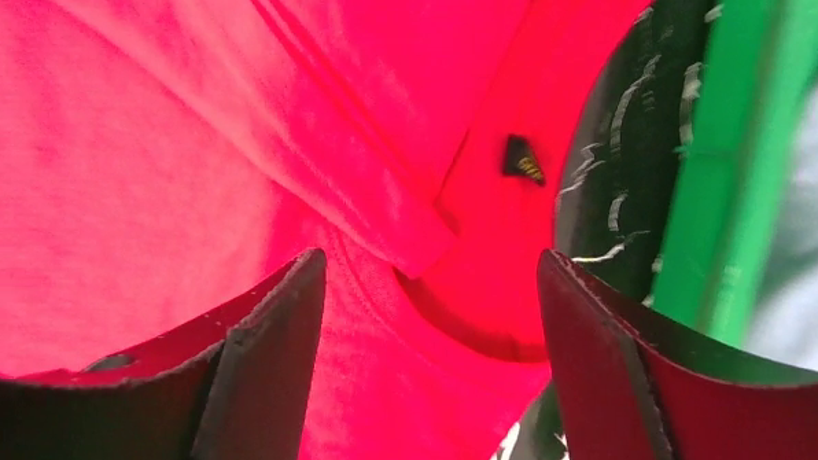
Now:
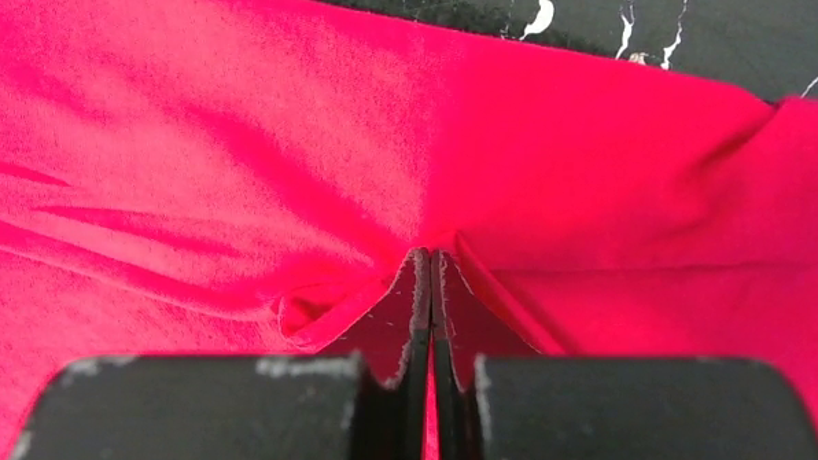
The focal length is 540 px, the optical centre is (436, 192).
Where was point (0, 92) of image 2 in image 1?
out of view
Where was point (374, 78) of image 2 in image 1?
out of view
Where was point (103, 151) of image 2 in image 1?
out of view
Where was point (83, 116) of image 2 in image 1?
out of view
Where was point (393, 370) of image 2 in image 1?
on the gripper
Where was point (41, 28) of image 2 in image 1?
out of view
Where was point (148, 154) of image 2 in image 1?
out of view
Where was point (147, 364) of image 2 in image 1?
on the gripper
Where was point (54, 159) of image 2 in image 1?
out of view
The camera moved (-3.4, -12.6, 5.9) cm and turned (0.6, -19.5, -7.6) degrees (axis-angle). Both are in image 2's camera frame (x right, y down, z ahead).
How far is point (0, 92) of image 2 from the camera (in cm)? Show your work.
In image 1: out of view, so can't triangulate
Depth by eye ~ 18.3 cm
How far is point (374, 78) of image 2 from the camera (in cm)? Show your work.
In image 1: out of view, so can't triangulate
Depth by eye ~ 15.2 cm
